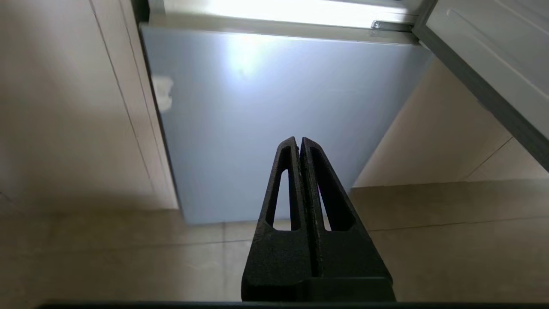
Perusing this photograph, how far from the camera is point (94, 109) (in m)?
0.700

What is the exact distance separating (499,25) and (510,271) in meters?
1.162

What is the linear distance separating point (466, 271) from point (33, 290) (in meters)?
1.569

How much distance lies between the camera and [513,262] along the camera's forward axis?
3.761 ft

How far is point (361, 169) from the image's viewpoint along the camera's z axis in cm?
93.1

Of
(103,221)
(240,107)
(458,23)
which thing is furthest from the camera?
(103,221)

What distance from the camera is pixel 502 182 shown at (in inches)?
56.71

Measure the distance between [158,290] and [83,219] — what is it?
40.9 centimetres

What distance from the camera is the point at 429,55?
2.041 ft

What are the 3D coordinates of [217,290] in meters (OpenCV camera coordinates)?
(-0.199, 0.473, 0.952)

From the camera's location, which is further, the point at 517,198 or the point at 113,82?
the point at 517,198

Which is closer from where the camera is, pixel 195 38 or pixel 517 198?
pixel 195 38

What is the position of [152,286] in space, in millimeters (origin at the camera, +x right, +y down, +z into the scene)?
(-418, 454, 937)

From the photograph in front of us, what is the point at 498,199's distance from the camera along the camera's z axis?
135.8cm

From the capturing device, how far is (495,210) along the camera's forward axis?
1.312 m

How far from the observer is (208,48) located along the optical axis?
53.6 centimetres

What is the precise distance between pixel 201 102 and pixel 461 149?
100.8 centimetres

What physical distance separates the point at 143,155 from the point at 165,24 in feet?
1.538

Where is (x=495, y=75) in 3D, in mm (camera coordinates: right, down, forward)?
(338, -120, 421)

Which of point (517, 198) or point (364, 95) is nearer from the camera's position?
point (364, 95)

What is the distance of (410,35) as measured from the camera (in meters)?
0.617

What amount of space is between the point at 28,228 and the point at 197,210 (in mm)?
626

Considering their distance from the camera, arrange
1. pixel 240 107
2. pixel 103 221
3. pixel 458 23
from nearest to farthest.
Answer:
1. pixel 458 23
2. pixel 240 107
3. pixel 103 221
